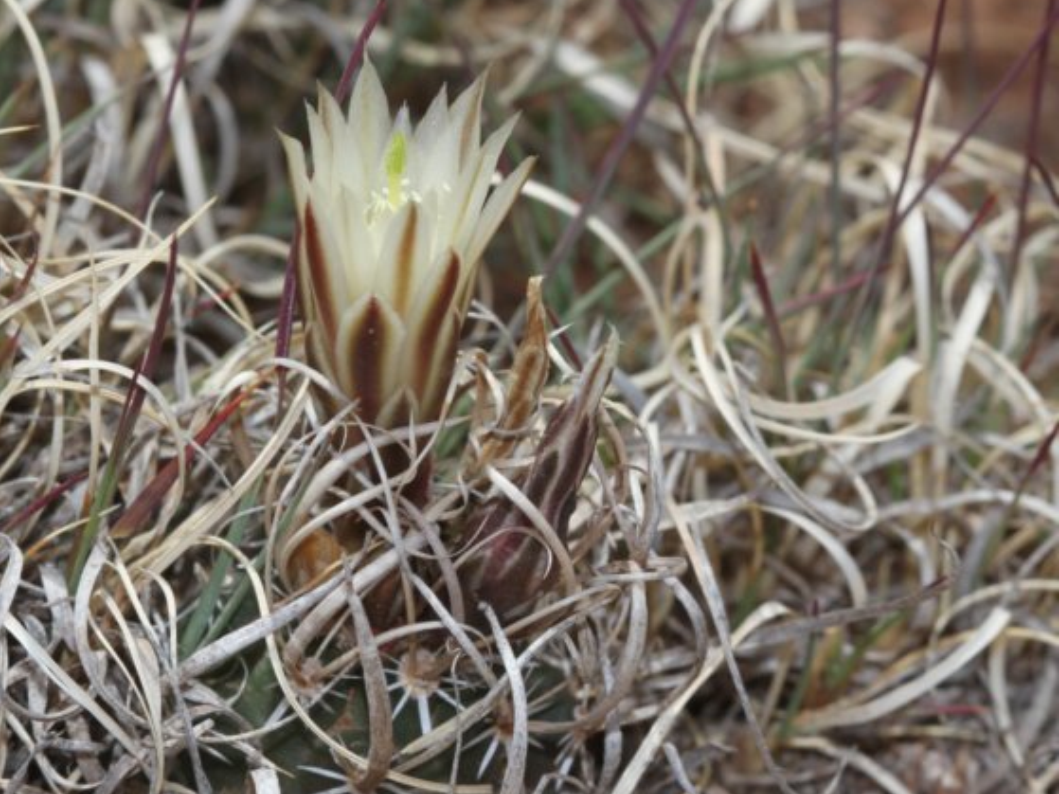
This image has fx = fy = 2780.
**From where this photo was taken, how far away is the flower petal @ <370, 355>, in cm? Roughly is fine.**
roughly 18 centimeters

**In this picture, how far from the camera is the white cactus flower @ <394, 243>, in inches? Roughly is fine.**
roughly 7 inches

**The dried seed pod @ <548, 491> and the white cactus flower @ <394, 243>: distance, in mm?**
roughly 23 millimeters

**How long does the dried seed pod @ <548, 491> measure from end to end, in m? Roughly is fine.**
roughly 0.02 meters

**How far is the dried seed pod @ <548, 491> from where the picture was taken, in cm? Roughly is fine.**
roughly 19 centimeters

